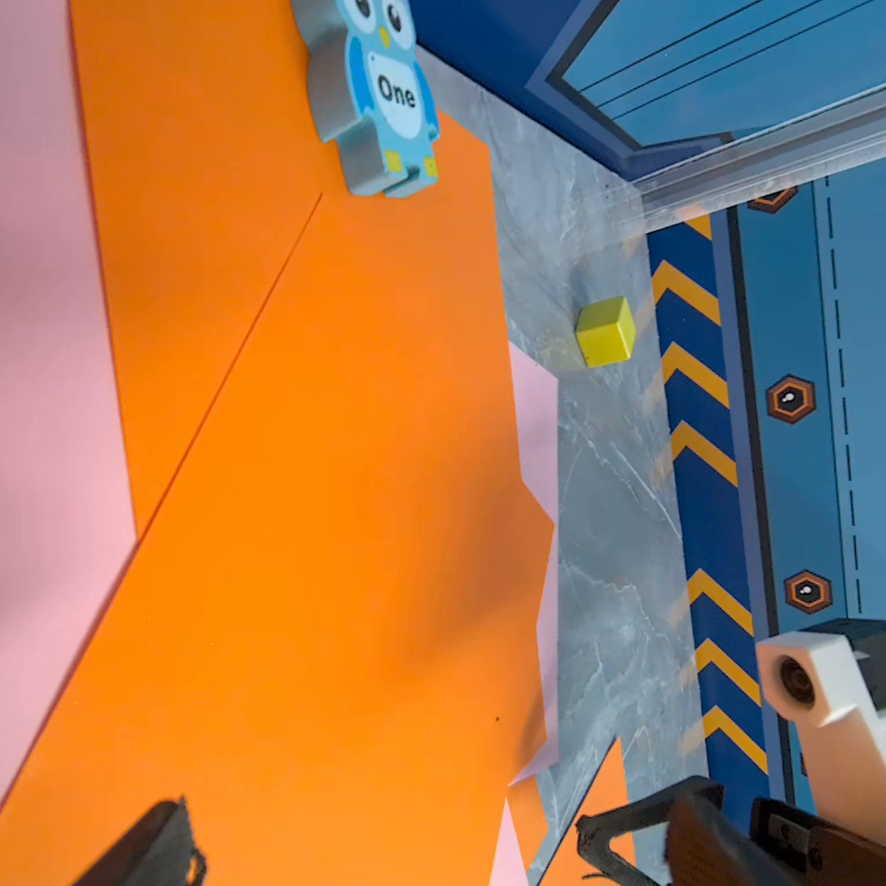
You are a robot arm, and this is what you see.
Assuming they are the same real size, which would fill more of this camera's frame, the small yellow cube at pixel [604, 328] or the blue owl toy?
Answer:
The blue owl toy
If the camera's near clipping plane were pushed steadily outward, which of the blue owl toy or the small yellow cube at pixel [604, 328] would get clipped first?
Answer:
The blue owl toy
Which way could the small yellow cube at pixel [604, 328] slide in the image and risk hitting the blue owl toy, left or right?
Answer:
Left
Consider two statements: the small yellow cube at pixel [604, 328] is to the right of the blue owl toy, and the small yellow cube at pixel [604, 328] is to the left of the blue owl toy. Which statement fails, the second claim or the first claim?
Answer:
The second claim
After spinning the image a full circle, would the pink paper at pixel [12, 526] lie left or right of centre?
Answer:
Left
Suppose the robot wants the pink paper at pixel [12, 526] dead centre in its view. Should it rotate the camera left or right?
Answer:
Left
